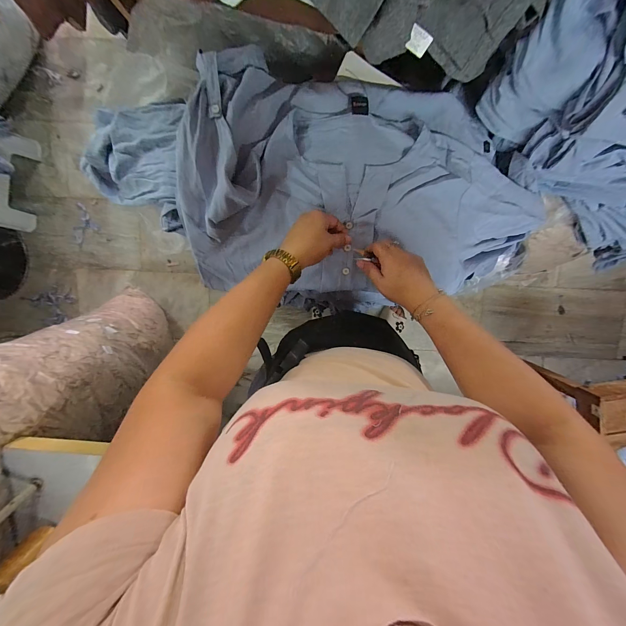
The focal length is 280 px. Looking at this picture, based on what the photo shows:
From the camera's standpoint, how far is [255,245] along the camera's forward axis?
1.505ft

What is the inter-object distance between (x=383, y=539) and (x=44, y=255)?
176.0cm

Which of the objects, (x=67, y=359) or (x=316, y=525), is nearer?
(x=316, y=525)

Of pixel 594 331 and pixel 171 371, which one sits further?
pixel 594 331

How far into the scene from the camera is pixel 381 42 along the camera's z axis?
1.004 ft

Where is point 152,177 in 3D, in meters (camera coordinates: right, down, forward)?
(-0.253, -0.214, 0.435)

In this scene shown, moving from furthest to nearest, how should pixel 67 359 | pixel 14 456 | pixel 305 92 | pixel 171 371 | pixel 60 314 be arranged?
pixel 60 314
pixel 67 359
pixel 14 456
pixel 305 92
pixel 171 371

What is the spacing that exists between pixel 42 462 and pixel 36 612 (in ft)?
2.278

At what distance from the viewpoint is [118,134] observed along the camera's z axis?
427mm

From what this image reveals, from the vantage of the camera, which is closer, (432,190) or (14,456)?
(432,190)

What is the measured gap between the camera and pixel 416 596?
0.449 feet

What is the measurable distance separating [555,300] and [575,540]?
1.421 metres

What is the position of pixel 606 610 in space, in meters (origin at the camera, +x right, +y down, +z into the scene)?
(0.137, 0.139, 0.129)

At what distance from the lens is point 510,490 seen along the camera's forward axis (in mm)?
162

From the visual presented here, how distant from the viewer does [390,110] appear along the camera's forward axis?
0.424 metres

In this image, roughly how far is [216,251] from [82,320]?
78.7 cm

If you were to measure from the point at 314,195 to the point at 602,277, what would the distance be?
1422 mm

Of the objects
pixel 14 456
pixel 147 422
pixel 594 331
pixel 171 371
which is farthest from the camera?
pixel 594 331

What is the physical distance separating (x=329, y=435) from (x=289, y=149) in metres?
0.413

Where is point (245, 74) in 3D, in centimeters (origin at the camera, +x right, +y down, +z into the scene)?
(-9.7, -34.6, 39.8)

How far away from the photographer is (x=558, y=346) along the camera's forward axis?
122.0cm

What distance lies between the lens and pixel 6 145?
3.578 feet

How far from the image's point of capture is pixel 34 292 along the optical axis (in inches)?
51.29
